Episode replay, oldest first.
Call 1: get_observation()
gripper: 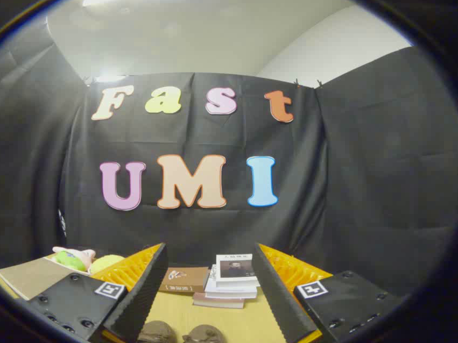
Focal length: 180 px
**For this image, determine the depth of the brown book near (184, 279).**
About 19.6 inches.

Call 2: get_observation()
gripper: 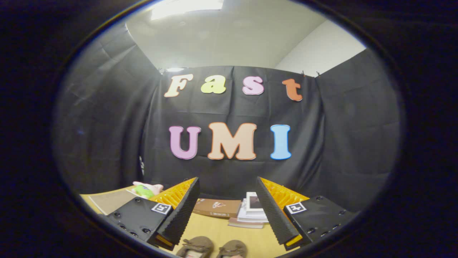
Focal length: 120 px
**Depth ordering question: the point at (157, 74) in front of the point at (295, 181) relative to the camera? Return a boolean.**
False

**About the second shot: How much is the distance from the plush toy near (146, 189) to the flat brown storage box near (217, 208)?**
About 17.9 inches.

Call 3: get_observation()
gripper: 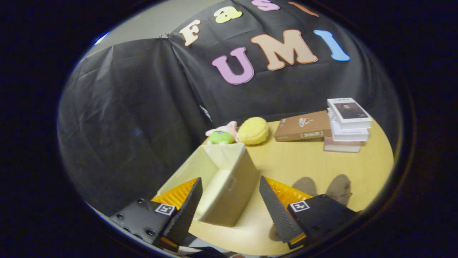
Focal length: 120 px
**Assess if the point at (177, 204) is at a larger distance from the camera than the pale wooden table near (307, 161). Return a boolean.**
False

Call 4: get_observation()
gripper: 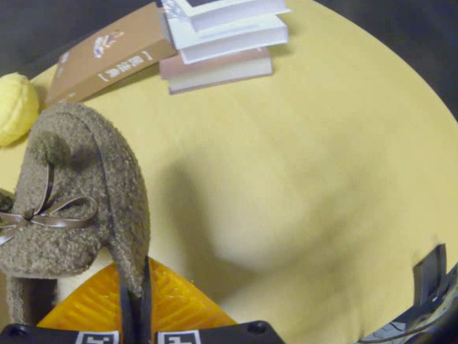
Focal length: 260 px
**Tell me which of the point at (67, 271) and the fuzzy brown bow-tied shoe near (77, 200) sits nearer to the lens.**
The point at (67, 271).

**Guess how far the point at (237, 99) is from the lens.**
About 14.2 inches.

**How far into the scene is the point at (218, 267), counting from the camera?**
About 10.8 inches.

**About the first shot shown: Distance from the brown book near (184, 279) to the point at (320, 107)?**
About 55.9 inches.

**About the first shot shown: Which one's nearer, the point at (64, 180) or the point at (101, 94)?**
The point at (64, 180).

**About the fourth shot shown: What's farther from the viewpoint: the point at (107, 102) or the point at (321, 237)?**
The point at (107, 102).

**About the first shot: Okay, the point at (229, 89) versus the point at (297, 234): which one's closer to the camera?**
The point at (297, 234).

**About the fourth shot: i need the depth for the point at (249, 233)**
About 11.2 inches.

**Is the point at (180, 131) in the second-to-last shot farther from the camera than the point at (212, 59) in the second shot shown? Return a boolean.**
False

